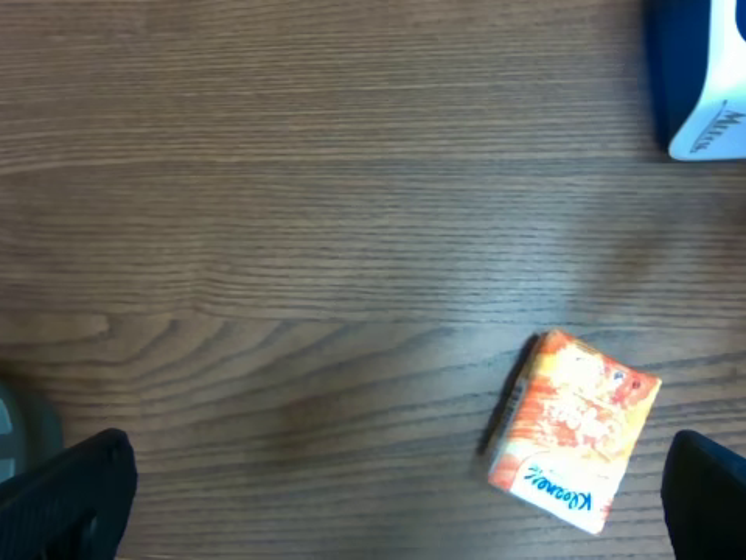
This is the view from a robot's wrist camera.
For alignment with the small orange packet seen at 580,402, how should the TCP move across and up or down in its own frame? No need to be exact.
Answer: 8 cm to the right; 7 cm down
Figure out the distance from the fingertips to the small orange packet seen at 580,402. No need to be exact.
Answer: approx 15 cm
